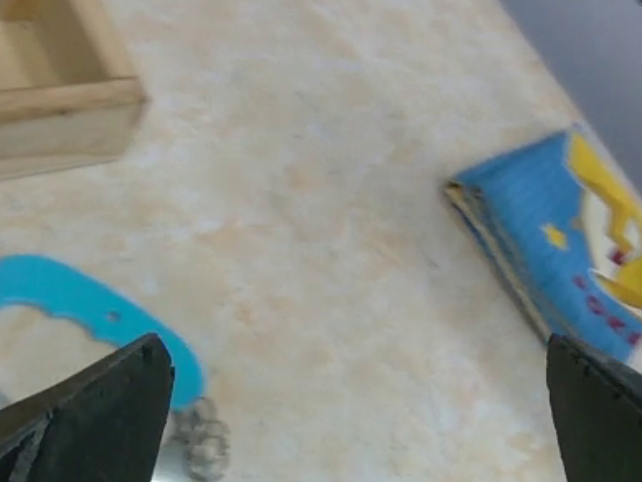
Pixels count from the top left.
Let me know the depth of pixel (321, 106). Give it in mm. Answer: Looks like 488 mm.
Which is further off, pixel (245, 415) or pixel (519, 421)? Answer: Pixel (519, 421) lies farther out.
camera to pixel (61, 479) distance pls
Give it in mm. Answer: The depth is 96 mm.
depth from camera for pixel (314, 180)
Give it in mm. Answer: I'd estimate 446 mm.
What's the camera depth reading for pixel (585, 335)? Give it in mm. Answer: Somewhere near 479 mm.
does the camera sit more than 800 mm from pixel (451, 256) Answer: no
